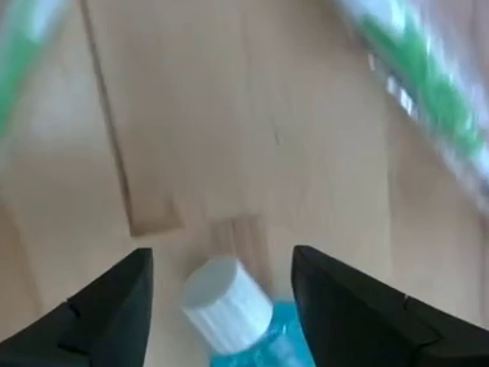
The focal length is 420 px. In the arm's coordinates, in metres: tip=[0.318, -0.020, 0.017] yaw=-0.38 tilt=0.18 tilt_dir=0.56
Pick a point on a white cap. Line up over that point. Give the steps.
White cap: at (226, 302)
Where the gripper would land: (214, 237)
Error right in the picture ~ 0.002 m
Error up in the picture ~ -0.016 m
Picture right, in the arm's axes = (cos(yaw), sin(yaw)) = (cos(-0.38), sin(-0.38)) = (0.929, -0.371)
Picture up, in the arm's axes = (-sin(yaw), cos(yaw)) = (0.371, 0.929)
Move = error right * picture right + error up * picture up = 0.002 * (0.929, -0.371) + (-0.016) * (0.371, 0.929) = (-0.004, -0.016) m
New position = tip + move = (0.318, -0.020) + (-0.004, -0.016) = (0.314, -0.036) m
Length of the move = sqrt((-0.004)**2 + (-0.016)**2) = 0.016 m
Lined up to begin with (within 0.02 m)? 0.016 < 0.02, so yes
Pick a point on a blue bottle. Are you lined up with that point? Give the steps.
Blue bottle: at (262, 366)
Where the gripper would land: (214, 237)
Error right in the picture ~ 0.015 m
Error up in the picture ~ -0.041 m
Picture right, in the arm's axes = (cos(yaw), sin(yaw)) = (cos(-0.38), sin(-0.38)) = (0.929, -0.371)
Picture up, in the arm's axes = (-sin(yaw), cos(yaw)) = (0.371, 0.929)
Move = error right * picture right + error up * picture up = 0.015 * (0.929, -0.371) + (-0.041) * (0.371, 0.929) = (-0.001, -0.044) m
New position = tip + move = (0.318, -0.020) + (-0.001, -0.044) = (0.317, -0.064) m
Length of the move = sqrt((-0.001)**2 + (-0.044)**2) = 0.044 m
Lined up (within 0.02 m)? 0.044 >= 0.02, so no
